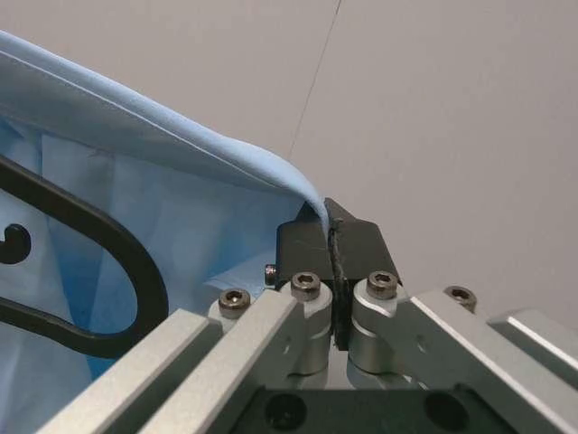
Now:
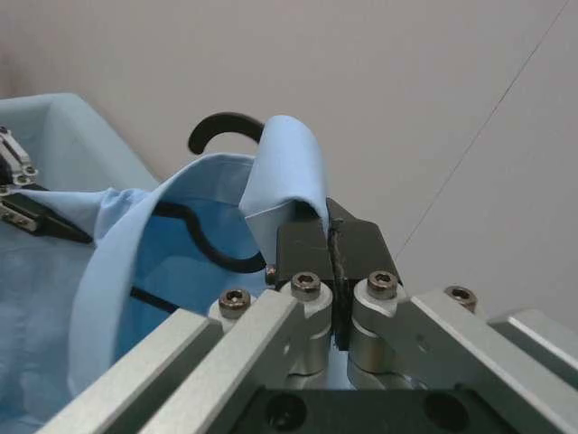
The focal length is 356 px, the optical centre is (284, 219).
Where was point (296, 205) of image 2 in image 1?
moved
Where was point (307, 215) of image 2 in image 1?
moved
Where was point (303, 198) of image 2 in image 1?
moved
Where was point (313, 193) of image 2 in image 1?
moved
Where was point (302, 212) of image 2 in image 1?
moved
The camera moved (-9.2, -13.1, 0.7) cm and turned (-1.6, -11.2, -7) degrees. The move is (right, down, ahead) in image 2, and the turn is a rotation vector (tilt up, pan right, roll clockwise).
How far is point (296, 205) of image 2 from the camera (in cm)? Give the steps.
Match in image 1: it moved, so can't triangulate
Depth by eye ≈ 18.5 cm
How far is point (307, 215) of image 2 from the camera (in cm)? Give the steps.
Match in image 1: it moved, so can't triangulate
Depth by eye ≈ 18.1 cm
